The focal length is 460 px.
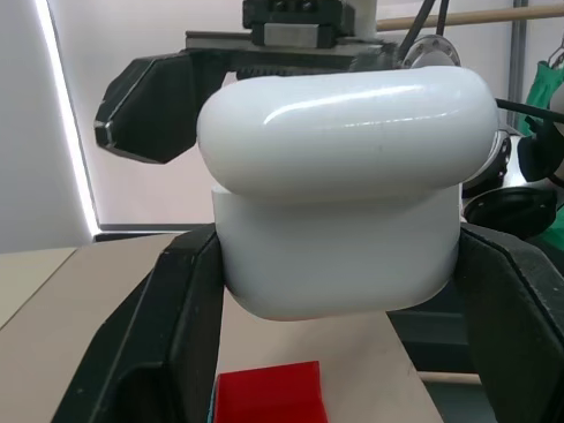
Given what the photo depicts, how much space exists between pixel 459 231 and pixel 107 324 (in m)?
0.069

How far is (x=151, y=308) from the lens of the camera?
6.8 cm

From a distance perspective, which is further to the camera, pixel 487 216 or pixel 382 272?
pixel 487 216

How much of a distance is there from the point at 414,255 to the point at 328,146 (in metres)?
0.033

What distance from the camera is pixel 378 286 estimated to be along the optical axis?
0.305ft

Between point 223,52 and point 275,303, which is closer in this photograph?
point 275,303

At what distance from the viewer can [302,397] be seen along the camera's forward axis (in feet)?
1.034

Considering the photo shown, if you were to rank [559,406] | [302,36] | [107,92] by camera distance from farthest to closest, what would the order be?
[302,36]
[107,92]
[559,406]

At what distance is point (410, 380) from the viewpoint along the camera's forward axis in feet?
1.073

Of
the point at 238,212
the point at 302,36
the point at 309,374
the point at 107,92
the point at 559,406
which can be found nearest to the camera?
the point at 559,406

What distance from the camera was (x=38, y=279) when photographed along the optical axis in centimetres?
58.6

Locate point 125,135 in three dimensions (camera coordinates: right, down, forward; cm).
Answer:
(-4.0, -1.9, 11.7)

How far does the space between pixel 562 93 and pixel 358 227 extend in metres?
0.286

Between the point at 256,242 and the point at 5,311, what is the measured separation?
20.46 inches

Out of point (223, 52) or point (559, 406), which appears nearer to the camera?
point (559, 406)

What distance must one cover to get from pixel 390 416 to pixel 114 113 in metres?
0.262

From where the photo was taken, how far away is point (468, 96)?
7.4 cm

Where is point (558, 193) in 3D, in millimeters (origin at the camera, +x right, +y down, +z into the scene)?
(212, -14, 341)

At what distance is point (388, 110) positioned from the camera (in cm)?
7.3

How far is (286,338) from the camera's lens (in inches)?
15.47

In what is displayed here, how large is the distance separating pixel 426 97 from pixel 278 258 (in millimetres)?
41

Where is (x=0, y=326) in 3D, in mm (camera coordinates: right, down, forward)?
(-289, 119, 471)

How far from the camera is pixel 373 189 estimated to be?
8.0 cm
